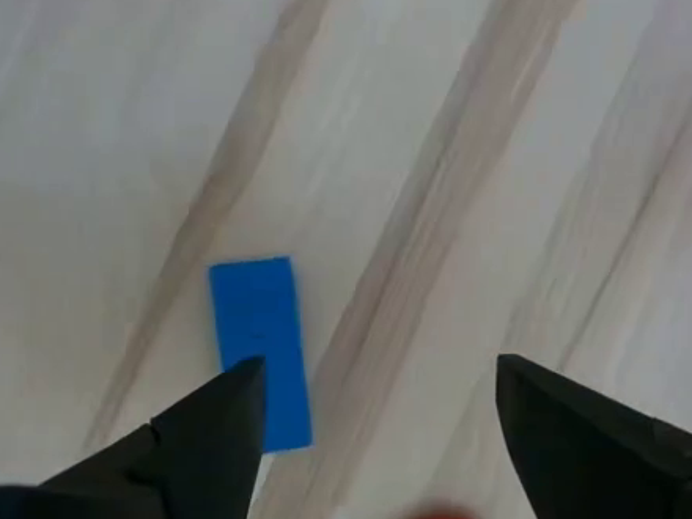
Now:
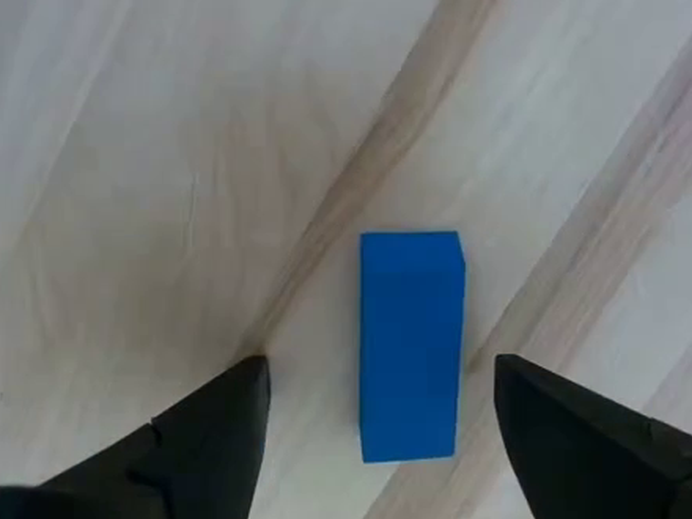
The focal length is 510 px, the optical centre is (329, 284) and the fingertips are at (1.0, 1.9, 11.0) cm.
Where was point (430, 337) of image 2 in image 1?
[277, 342]
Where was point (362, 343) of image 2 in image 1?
[224, 354]
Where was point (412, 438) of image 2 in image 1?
[279, 432]
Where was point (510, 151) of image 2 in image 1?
[326, 183]
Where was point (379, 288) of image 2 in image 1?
[228, 306]
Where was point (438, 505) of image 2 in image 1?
[315, 491]
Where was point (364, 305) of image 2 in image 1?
[218, 322]
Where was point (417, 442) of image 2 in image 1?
[280, 433]
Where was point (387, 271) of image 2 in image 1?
[235, 294]
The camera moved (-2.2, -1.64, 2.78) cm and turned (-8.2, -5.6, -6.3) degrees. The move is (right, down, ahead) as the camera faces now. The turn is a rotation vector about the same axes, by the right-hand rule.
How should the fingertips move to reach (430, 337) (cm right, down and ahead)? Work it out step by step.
Same point in image 1: (277, 342)
Lens distortion: small
Corrected for the turn = (277, 342) rotated by (8.2, 5.6, 6.3) degrees = (325, 265)
Parallax in x = 325 - 430 = -105 px
Pixels from centre = 325 - 329 = -4 px
Depth = (focal length * move right - pixels from centre * move ahead) / parallax = (510 * (-2.2) - (-4) * 2.78) / (-105) = (-1122 - (-11.12)) / (-105) = -1110.88 / (-105) = 10.6 cm
Right of the camera = (x - centre x) * depth / focal length = (430 - 329) * 10.6 / 510 = 2.1 cm
Down from the camera = (y - centre y) * depth / focal length = (337 - 284) * 10.6 / 510 = 1.1 cm
Offset = (right, down, depth) - fingertips = (2.1, 1.1, 10.6) - (1.0, 1.9, 11.0) = (1.1, -0.8, -0.4) cm
Between the fingers? yes
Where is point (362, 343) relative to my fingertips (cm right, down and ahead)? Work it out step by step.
Same point in image 1: (224, 354)
Lens distortion: small
Corrected for the turn = (224, 354) rotated by (8.2, 5.6, 6.3) degrees = (273, 271)
Parallax in x = 273 - 362 = -89 px
Pixels from centre = 273 - 329 = -56 px
Depth = (focal length * move right - pixels from centre * move ahead) / parallax = (510 * (-2.2) - (-56) * 2.78) / (-89) = (-1122 - (-155.68)) / (-89) = -966.32 / (-89) = 10.9 cm
Right of the camera = (x - centre x) * depth / focal length = (362 - 329) * 10.9 / 510 = 0.7 cm
Down from the camera = (y - centre y) * depth / focal length = (343 - 284) * 10.9 / 510 = 1.3 cm
Offset = (right, down, depth) - fingertips = (0.7, 1.3, 10.9) - (1.0, 1.9, 11.0) = (-0.3, -0.6, -0.1) cm
Between the fingers? yes
